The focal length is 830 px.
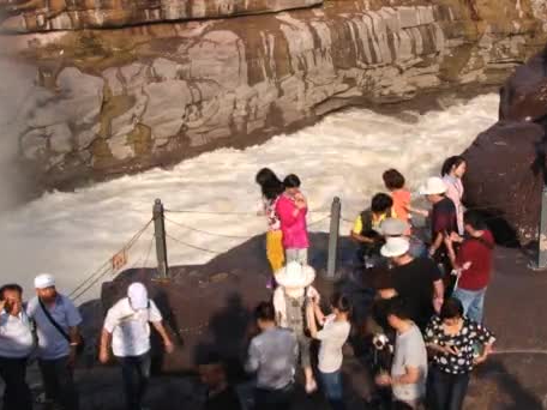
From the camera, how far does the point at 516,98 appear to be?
14.6 metres

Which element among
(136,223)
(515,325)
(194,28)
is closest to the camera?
(515,325)

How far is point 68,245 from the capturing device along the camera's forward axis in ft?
50.0

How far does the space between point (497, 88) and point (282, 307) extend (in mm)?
19982

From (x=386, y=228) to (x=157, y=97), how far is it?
40.7ft

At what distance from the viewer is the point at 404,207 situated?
7764mm

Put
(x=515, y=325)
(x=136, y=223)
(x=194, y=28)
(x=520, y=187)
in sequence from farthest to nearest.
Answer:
(x=194, y=28) → (x=136, y=223) → (x=520, y=187) → (x=515, y=325)

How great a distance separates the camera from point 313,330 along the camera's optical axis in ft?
20.8

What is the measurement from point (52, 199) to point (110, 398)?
10.3m

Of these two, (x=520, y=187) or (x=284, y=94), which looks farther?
(x=284, y=94)

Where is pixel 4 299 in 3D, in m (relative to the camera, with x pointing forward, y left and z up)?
(6.67, 2.12, -0.74)

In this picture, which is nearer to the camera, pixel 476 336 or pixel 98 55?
pixel 476 336

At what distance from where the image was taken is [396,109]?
23184mm

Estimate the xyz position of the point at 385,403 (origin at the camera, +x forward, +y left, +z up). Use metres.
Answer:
(6.45, -0.87, -1.54)

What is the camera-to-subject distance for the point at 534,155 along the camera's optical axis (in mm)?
11335

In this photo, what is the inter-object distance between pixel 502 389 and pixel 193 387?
9.05 ft

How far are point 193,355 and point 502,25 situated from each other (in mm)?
18527

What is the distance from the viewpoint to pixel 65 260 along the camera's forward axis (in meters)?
14.6

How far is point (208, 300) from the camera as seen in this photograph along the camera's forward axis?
28.1 feet

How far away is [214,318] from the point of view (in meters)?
8.51

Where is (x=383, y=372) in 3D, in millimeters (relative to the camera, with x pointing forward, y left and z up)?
(6282, -831, -1267)

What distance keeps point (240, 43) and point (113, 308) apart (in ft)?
44.1

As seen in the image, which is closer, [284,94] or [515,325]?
[515,325]
